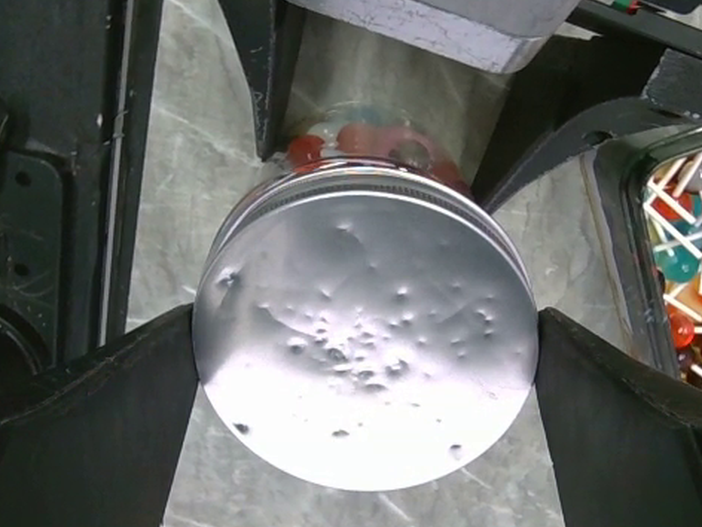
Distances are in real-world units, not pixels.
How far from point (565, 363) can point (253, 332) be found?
6.9cm

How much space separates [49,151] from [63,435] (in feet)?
0.593

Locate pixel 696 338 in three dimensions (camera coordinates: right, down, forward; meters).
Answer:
(0.155, 0.034, 0.252)

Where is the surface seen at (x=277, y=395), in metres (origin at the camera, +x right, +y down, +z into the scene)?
(-0.017, 0.032, 0.143)

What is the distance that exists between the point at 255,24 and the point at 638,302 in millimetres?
170

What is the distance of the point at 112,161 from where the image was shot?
0.798 feet

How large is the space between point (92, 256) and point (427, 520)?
0.216m

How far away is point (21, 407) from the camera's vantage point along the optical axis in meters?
0.086

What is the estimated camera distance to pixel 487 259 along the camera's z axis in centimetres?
12.8

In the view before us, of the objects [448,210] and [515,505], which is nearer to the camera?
[448,210]

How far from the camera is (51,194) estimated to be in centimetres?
23.8

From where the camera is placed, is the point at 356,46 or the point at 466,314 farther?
the point at 356,46

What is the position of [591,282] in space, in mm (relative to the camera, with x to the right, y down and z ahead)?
(107, 8, 255)

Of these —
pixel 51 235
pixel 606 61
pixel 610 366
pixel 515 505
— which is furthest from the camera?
pixel 515 505

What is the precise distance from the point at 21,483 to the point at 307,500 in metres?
0.252

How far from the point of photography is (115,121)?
237 millimetres

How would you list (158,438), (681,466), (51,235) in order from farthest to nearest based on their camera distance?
(51,235) → (158,438) → (681,466)

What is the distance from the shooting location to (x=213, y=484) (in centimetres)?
30.9

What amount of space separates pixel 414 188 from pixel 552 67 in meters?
0.089

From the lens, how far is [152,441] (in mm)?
121

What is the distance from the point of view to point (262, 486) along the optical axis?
0.309 m

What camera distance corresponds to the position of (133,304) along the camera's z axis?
267 mm

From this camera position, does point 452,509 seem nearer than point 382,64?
No
